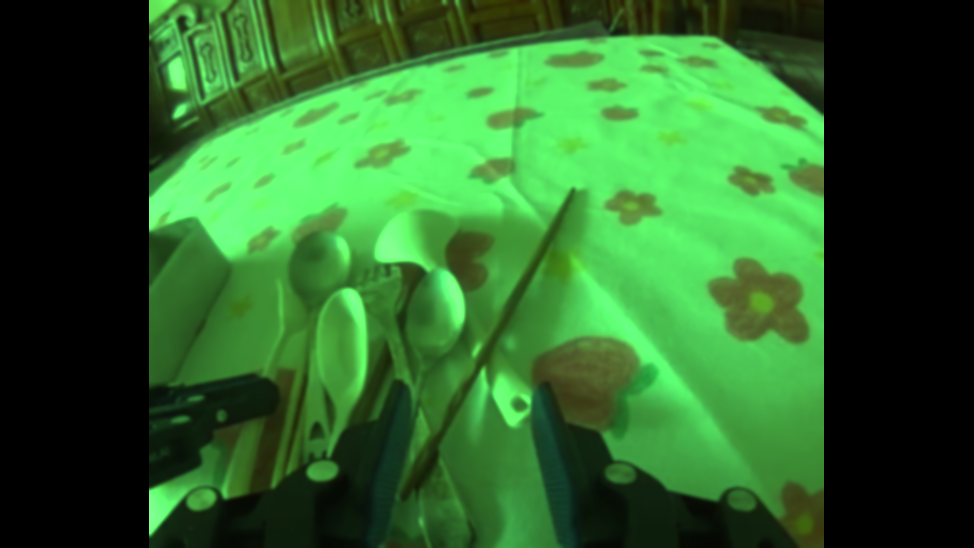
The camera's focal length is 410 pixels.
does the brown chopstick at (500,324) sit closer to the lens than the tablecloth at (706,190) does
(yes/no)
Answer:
yes
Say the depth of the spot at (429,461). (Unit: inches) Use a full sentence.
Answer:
The estimated depth of the spot at (429,461) from the camera is 5.8 in.
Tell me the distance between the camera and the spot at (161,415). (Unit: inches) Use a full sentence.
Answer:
The spot at (161,415) lies at roughly 4.2 in from the camera.
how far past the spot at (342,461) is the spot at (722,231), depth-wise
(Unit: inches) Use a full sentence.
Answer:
Seen from the camera, the spot at (722,231) lies further off than the spot at (342,461) by about 5.2 in.
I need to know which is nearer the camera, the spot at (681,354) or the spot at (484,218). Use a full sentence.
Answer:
The spot at (681,354) and the spot at (484,218) differ in depth, and the closer of them is the spot at (681,354).
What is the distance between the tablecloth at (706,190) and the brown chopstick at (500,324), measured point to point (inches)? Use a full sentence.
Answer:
The segment joining the tablecloth at (706,190) and the brown chopstick at (500,324) has a length of 6.4 in.
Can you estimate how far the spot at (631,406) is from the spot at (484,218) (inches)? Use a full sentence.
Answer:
The vector from the spot at (484,218) to the spot at (631,406) has a length of 6.0 in.
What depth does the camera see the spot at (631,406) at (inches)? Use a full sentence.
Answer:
The camera sees the spot at (631,406) at a depth of 6.0 in.
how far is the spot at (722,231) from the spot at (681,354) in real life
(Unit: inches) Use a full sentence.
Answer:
The actual distance between the spot at (681,354) and the spot at (722,231) is close to 3.6 in.
